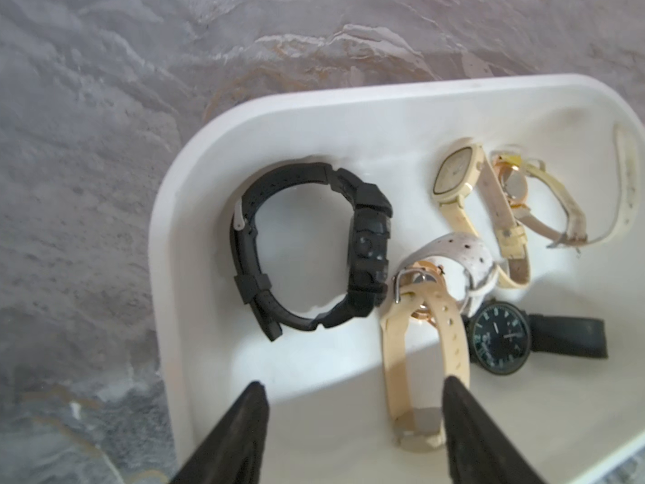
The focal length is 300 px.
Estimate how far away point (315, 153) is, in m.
0.141
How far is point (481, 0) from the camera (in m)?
0.230
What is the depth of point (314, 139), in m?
0.129
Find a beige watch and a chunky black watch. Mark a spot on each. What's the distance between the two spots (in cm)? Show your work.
Beige watch: pixel (466, 171), depth ≈ 16.6 cm
Chunky black watch: pixel (372, 209), depth ≈ 13.0 cm
Offset across the image ≈ 5.7 cm
Depth offset = 16.6 − 13.0 = 3.6 cm
Straight-line distance = √(offset across the image² + depth offset²) = √(5.7² + 3.6²) = 6.7 cm
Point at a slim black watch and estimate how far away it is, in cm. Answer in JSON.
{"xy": [508, 333], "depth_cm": 18.0}
